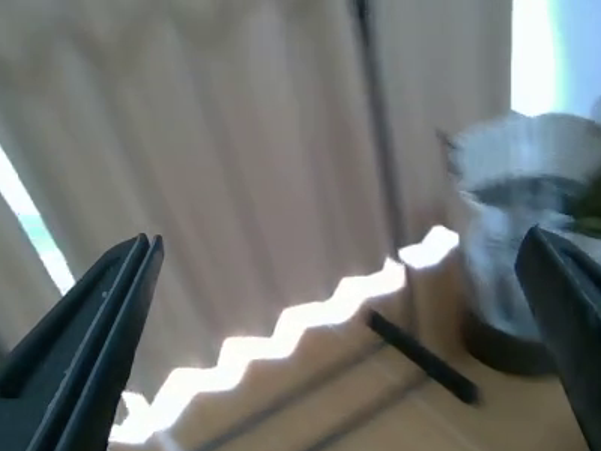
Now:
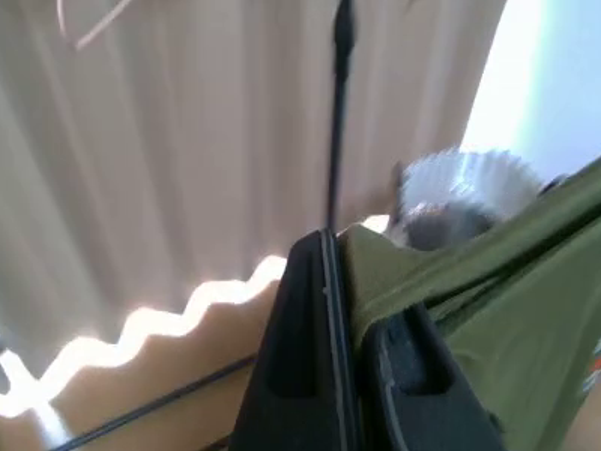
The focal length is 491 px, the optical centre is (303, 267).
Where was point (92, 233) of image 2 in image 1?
[188, 256]
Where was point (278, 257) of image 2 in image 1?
[356, 275]
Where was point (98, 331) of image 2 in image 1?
[199, 358]
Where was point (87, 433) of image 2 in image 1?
[202, 448]
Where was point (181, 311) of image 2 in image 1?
[270, 335]
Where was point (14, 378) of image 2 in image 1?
[134, 407]
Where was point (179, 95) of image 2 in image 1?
[246, 123]
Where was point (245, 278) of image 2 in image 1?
[325, 300]
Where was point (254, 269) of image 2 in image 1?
[334, 290]
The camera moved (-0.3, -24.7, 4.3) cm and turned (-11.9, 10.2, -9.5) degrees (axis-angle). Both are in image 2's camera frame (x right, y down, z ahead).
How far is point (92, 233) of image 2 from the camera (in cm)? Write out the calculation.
In image 1: (188, 256)
Lens distortion: small
Corrected for the turn = (188, 256) rotated by (11.9, -10.2, 9.5) degrees = (98, 120)
Shift in y = 120 - 233 = -113 px
Pixels from centre = 120 - 267 = -147 px
Depth = (focal length * move down - pixels from centre * move ahead) / shift = (491 * (-24.7) - (-147) * 4.3) / (-113) = (-12127.7 - (-632.1)) / (-113) = -11495.6 / (-113) = 101.7 cm
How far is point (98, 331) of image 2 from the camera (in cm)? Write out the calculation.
In image 1: (199, 358)
Lens distortion: small
Corrected for the turn = (199, 358) rotated by (11.9, -10.2, 9.5) degrees = (99, 231)
Shift in y = 231 - 331 = -100 px
Pixels from centre = 231 - 267 = -36 px
Depth = (focal length * move down - pixels from centre * move ahead) / shift = (491 * (-24.7) - (-36) * 4.3) / (-100) = (-12127.7 - (-154.8)) / (-100) = -11972.9 / (-100) = 119.7 cm
